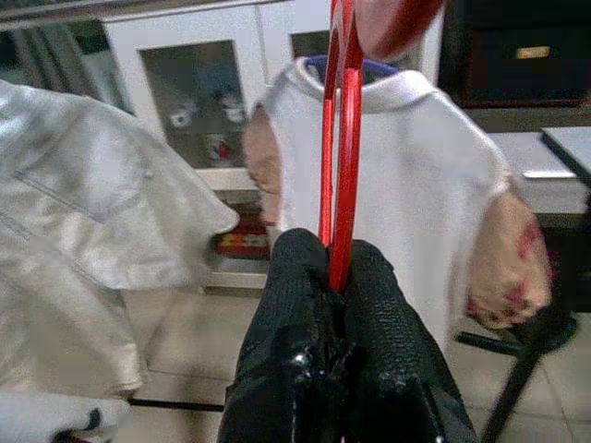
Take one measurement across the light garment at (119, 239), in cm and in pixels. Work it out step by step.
True span ~ 47.5 cm
Endpoints: (119, 111), (119, 391)
Apparent span = 391 - 111 = 280 px
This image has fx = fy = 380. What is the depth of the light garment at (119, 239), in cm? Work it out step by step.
Depth = focal length * true span / apparent span = 380 * 47.5 / 280 = 64.5 cm
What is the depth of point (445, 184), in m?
0.376
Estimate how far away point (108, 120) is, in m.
0.562
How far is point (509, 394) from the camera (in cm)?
68.3
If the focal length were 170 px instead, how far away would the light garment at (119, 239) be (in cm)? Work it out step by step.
Depth = focal length * true span / apparent span = 170 * 47.5 / 280 = 28.8 cm
